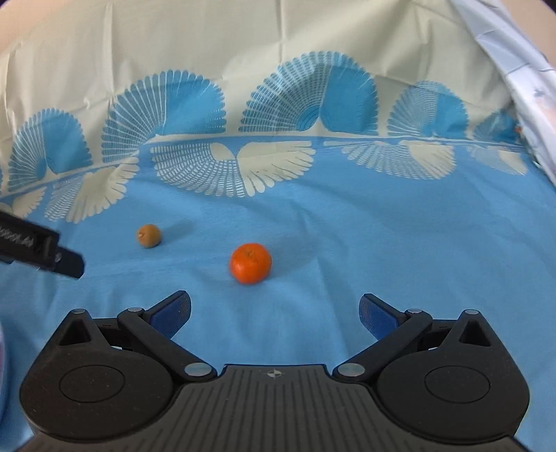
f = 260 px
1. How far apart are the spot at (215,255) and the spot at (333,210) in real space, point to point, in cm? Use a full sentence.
The segment joining the spot at (215,255) and the spot at (333,210) has a length of 14.1 cm.
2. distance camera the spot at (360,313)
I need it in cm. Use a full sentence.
In camera coordinates, the spot at (360,313) has a depth of 13.0 cm.
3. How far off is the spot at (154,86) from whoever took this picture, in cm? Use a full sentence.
Along the camera's viewing axis, the spot at (154,86) is 37.3 cm out.
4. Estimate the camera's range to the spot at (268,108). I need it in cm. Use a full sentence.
The distance between the camera and the spot at (268,108) comes out to 38.2 cm.
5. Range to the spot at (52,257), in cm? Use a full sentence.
Looking through the camera, the spot at (52,257) is about 11.7 cm away.
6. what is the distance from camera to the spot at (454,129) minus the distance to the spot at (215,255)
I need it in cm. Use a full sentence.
With the spot at (215,255) set to zero depth, the spot at (454,129) sits at 23.2 cm.
